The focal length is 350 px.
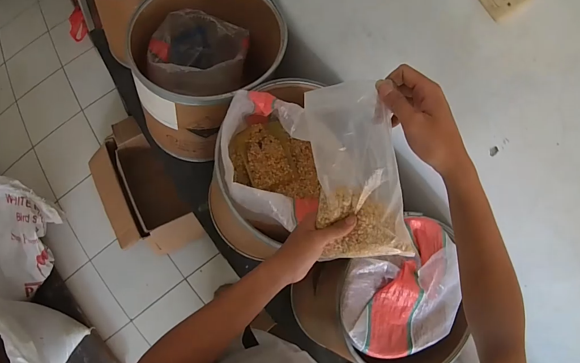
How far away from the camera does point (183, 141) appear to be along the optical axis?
0.88 metres

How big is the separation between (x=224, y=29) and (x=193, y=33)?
94 millimetres

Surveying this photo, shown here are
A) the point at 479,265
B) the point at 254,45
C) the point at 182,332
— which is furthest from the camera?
the point at 254,45

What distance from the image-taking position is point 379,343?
2.066 ft

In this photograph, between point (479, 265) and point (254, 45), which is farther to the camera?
point (254, 45)

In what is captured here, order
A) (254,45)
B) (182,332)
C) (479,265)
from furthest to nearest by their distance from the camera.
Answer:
(254,45) → (182,332) → (479,265)

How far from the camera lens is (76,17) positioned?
4.329 ft

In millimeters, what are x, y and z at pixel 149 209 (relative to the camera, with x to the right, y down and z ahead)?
(-500, 94, 1164)

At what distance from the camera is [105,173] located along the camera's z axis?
1209 mm

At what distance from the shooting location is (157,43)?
788 mm

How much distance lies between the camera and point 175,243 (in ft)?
4.27

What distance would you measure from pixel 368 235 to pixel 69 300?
1.23m

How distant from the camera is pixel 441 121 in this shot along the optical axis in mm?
323

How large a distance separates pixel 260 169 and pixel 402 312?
455 mm

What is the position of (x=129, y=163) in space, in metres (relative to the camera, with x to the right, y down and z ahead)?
(-0.594, -0.069, 1.190)

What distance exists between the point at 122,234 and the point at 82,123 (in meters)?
0.58

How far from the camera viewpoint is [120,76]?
1041mm

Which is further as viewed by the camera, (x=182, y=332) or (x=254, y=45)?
(x=254, y=45)

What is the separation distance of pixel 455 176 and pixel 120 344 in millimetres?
1412

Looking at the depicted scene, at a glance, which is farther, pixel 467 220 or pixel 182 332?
pixel 182 332

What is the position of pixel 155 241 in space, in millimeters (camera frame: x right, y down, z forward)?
(-520, 225, 1261)

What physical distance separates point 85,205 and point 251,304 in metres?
1.12

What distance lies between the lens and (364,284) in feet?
2.15
